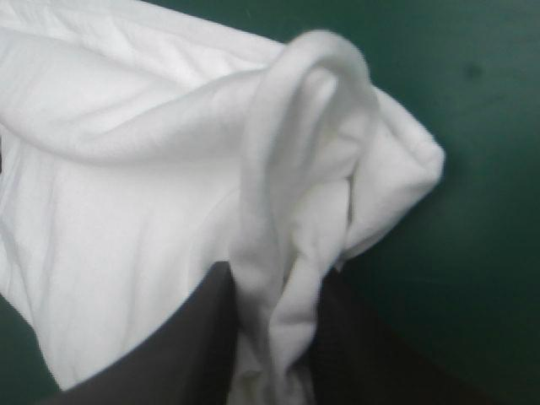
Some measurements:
> depth of the spot at pixel (502, 62)
Answer in m. Leave out the unit.
0.095
> Camera distance of the spot at pixel (429, 94) (m)? Leave out the unit.
0.102
> Tell me how far into the scene the spot at pixel (508, 257) sits, measured from the camera. Answer in m. Leave out the unit.
0.097
